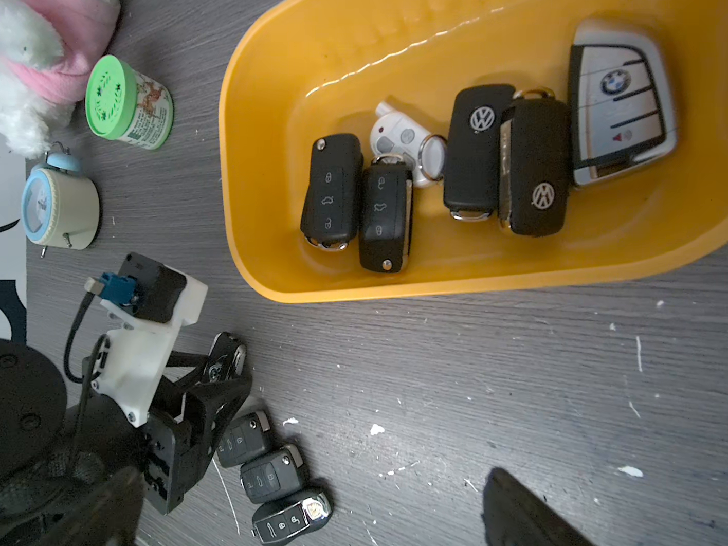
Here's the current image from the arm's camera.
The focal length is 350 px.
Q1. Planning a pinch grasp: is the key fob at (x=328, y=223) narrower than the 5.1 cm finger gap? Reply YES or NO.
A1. YES

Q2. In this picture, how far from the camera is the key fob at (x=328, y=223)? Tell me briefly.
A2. About 22.4 cm.

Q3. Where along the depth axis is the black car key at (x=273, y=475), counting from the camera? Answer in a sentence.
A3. Its depth is about 28.2 cm.

